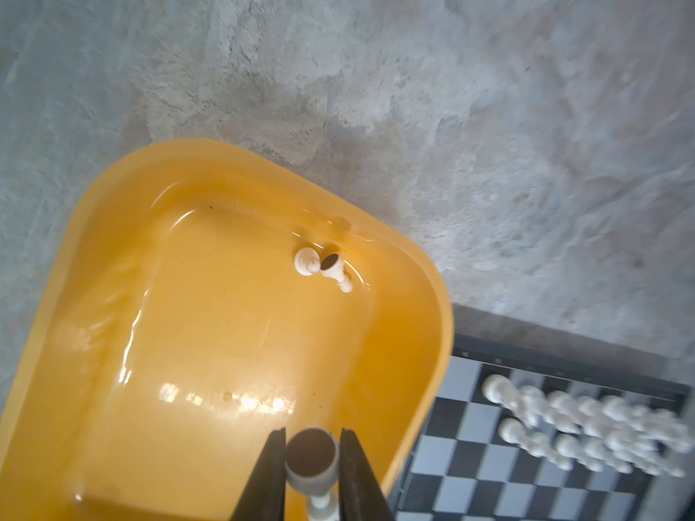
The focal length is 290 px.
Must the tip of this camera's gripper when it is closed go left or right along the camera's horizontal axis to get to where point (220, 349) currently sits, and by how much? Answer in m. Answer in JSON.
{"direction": "left", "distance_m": 0.066}

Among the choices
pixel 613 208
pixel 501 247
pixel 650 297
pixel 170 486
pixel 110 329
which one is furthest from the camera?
pixel 650 297

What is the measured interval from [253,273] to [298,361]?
0.06m

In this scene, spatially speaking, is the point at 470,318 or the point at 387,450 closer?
the point at 387,450

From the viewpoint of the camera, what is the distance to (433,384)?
14.2 centimetres

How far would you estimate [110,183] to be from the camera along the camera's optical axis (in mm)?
91

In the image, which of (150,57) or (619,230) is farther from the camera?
(619,230)

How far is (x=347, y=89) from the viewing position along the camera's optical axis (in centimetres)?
17.9

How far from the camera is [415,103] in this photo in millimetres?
193

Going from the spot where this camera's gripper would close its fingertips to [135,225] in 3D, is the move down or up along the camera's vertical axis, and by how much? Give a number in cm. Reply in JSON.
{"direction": "up", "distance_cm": 7.2}

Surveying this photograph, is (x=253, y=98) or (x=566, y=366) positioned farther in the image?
(x=566, y=366)

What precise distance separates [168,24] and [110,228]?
0.360 ft

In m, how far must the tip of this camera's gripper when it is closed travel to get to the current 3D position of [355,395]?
0.10

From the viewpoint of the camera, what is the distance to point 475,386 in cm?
21.0

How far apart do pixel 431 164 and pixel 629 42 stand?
0.16 m

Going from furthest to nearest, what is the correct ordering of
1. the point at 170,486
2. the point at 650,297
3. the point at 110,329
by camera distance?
the point at 650,297 > the point at 170,486 > the point at 110,329

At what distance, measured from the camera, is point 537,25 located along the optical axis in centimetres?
21.3

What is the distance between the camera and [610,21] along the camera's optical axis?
22.9 centimetres

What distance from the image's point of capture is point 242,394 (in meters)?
0.18

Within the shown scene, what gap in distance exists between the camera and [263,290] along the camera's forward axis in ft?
0.57

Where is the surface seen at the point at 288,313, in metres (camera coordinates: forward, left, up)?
(0.180, 0.039, -0.032)

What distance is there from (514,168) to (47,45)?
0.28 metres

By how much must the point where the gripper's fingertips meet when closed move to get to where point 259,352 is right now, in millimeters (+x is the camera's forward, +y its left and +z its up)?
(87, 43, 1)

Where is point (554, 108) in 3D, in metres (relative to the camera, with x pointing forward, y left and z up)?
(0.225, -0.138, 0.095)

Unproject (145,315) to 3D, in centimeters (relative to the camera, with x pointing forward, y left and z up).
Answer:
(15.3, 11.7, -3.0)

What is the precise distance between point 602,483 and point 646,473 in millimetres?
45

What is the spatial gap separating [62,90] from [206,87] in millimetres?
70
